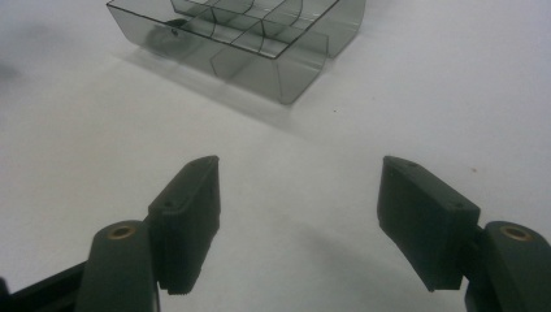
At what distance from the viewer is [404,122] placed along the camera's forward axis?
17.8 cm

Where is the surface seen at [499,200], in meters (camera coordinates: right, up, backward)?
(0.113, -0.023, -0.141)

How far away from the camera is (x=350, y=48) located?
229mm

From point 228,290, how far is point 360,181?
0.293 ft

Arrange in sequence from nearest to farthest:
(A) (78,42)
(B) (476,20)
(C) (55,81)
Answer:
(B) (476,20)
(C) (55,81)
(A) (78,42)

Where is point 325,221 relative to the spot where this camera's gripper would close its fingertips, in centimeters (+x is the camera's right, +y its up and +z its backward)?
(1.7, -2.8, -3.4)

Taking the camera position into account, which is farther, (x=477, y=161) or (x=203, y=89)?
(x=203, y=89)

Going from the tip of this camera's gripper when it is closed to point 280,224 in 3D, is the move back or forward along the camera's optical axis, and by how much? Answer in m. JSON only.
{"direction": "forward", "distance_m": 0.037}

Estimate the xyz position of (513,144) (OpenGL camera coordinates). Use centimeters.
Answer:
(13.5, 0.6, -15.9)

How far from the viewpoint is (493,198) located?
5.60 inches

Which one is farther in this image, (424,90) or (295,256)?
(424,90)

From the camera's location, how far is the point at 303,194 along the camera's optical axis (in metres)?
0.158

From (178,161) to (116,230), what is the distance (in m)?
0.123

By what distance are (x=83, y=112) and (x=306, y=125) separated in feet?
0.600

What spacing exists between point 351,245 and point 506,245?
8.4cm

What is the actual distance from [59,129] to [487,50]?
13.11 inches

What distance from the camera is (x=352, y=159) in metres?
0.167

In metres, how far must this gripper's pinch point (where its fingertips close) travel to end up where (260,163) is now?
0.065

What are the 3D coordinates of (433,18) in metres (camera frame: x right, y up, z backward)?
(0.135, 0.116, -0.238)

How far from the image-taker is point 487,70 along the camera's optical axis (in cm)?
19.5

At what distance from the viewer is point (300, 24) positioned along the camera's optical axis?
0.852 feet

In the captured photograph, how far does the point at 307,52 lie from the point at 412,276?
14.1 centimetres

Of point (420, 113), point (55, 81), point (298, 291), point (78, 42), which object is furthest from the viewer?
point (78, 42)

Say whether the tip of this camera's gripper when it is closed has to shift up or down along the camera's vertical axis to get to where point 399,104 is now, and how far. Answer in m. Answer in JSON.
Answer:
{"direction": "up", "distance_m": 0.041}

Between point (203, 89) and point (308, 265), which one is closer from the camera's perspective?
point (308, 265)

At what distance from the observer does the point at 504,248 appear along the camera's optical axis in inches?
2.24

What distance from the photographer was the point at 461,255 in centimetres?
6.7
